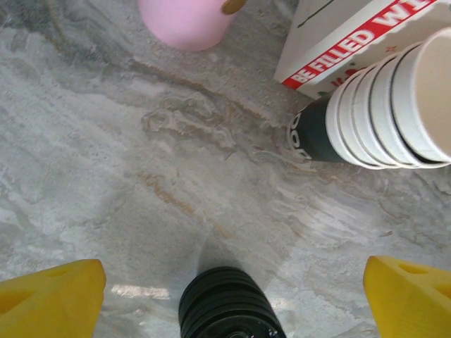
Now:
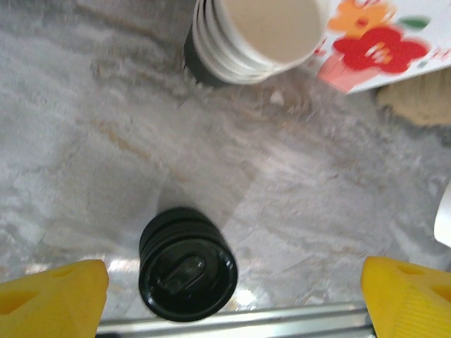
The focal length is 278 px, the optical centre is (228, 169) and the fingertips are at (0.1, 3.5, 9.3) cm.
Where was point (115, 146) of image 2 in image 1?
[160, 200]
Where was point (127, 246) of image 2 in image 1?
[166, 305]
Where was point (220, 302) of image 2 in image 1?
out of view
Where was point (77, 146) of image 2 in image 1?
[123, 200]
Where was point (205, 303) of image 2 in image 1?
out of view
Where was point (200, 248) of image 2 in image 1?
[248, 323]
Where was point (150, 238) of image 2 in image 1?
[193, 305]
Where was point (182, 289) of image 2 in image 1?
out of view
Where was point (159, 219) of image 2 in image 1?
[202, 280]
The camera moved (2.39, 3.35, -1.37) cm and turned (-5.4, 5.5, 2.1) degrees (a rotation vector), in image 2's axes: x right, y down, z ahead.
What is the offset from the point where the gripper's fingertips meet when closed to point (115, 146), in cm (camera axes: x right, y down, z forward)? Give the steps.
Match in image 1: (160, 200)
Lens distortion: small
Without the rotation = (160, 200) rotated by (5.4, -5.5, -2.1) degrees = (132, 177)
Shift in y = 177 - 146 = 31 px
Pixels from centre = 177 - 169 = 8 px
Depth = (focal length × move down - pixels from centre × move ahead) / shift = (278 × 3.35 - 8 × (-1.37)) / 31 = (931.3 - (-10.96)) / 31 = 942.26 / 31 = 30.4 cm
Right of the camera = (x - centre x) × depth / focal length = (115 - 228) × 30.4 / 278 = -12.4 cm
Down from the camera = (y - centre y) × depth / focal length = (146 - 169) × 30.4 / 278 = -2.5 cm
Offset = (right, down, depth) - fingertips = (-12.4, -2.5, 30.4) - (0.1, 3.5, 9.3) = (-12.5, -6.0, 21.1) cm
Between the fingers? no
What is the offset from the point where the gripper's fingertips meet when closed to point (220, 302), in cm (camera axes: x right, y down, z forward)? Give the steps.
Match in image 1: out of view, so can't triangulate
Estimated depth ≈ 26.1 cm
Right of the camera = (x - centre x) × depth / focal length = (220 - 228) × 26.1 / 278 = -0.8 cm
Down from the camera = (y - centre y) × depth / focal length = (302 - 169) × 26.1 / 278 = 12.5 cm
Offset = (right, down, depth) - fingertips = (-0.8, 12.5, 26.1) - (0.1, 3.5, 9.3) = (-0.9, 9.0, 16.8) cm
Between the fingers? no
